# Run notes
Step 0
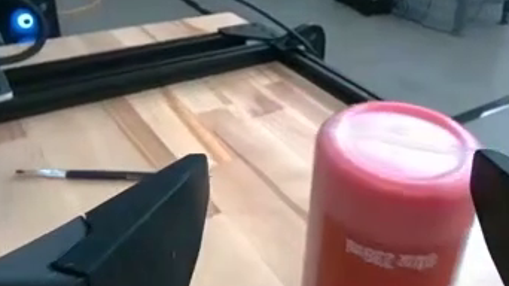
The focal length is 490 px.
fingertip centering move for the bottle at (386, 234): right: 1.0 centimetres; down: 2.1 centimetres
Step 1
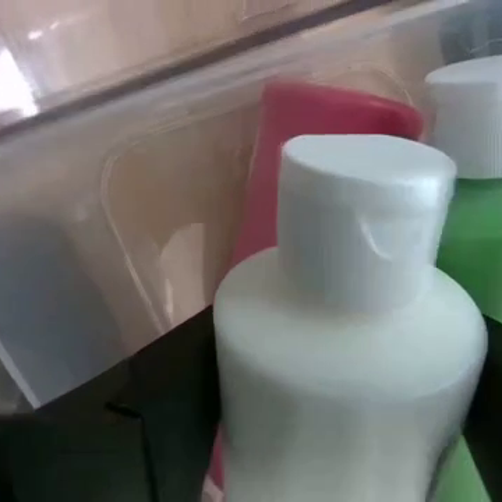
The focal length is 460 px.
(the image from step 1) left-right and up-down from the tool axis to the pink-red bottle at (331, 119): left: 0.3 centimetres; up: 4.5 centimetres
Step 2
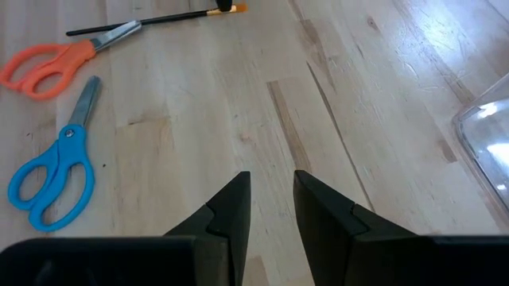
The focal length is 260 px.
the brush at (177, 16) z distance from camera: 25.6 centimetres
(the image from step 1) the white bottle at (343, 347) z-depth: 7.1 centimetres
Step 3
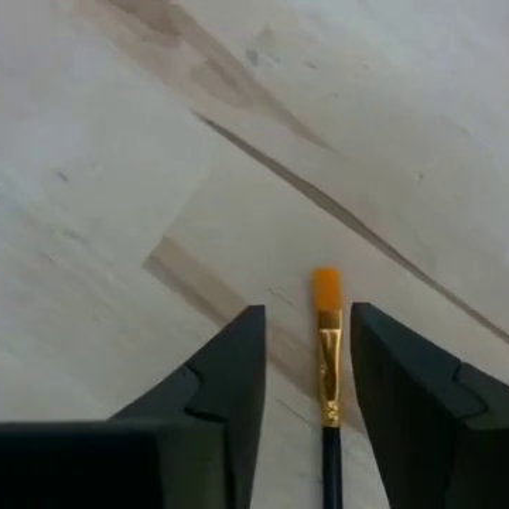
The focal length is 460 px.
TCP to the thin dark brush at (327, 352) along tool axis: 1.4 centimetres
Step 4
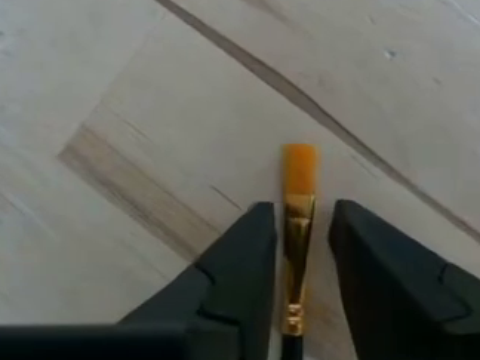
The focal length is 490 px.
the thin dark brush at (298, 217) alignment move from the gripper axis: left: 0.4 centimetres; up: 0.2 centimetres
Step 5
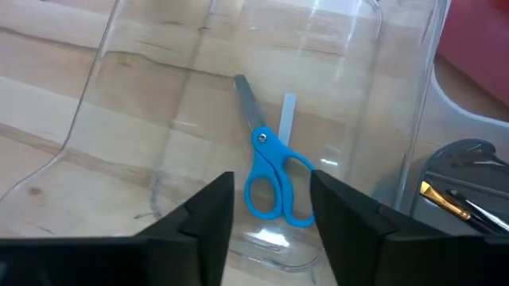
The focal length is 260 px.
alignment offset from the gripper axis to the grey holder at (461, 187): right: 13.3 centimetres; down: 3.6 centimetres
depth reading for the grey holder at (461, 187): 17.8 centimetres
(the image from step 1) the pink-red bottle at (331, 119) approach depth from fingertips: 2.5 centimetres
